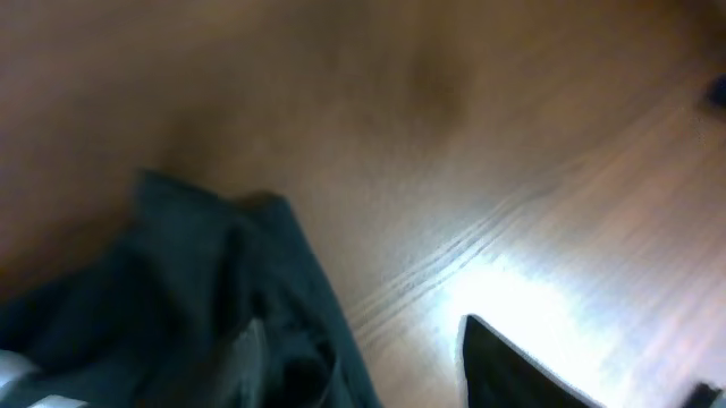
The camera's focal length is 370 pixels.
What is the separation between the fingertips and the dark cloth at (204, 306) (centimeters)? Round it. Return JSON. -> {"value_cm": 19}
